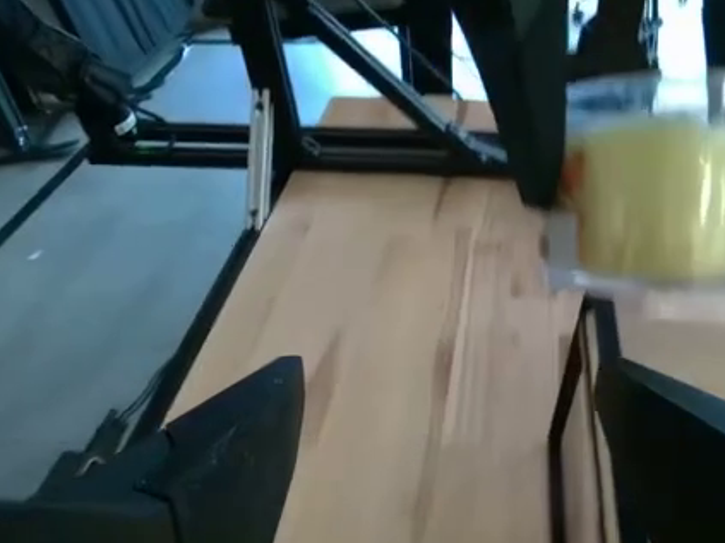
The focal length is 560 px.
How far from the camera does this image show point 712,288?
11.0cm

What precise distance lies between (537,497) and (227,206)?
1877 millimetres

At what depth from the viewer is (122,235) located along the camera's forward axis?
2.06 meters

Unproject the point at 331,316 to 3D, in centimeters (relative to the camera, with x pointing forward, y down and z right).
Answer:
(52.2, 4.2, -2.8)

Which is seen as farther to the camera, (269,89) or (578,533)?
(269,89)

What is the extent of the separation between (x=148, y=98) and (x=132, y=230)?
1051 millimetres

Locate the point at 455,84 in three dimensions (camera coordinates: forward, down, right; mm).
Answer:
(948, -320, 160)

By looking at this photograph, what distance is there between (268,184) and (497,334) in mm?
316

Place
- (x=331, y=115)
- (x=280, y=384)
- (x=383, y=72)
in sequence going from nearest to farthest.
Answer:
(x=280, y=384) → (x=383, y=72) → (x=331, y=115)

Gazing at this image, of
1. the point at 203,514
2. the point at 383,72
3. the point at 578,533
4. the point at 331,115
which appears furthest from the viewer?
the point at 331,115

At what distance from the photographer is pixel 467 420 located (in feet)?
1.40

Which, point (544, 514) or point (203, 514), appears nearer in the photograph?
point (203, 514)

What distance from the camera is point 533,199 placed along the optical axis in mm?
124

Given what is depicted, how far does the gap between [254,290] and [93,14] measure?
2.60 meters

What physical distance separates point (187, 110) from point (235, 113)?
24.8cm

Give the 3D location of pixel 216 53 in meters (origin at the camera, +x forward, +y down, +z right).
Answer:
(3.084, -1.175, -0.781)

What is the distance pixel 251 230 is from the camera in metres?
0.63

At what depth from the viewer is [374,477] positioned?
0.41 m

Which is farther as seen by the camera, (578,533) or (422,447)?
(422,447)

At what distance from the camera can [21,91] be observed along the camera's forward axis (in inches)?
101.28

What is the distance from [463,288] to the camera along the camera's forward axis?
525mm

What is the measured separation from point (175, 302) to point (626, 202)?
5.843ft

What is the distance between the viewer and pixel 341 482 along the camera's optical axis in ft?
1.33
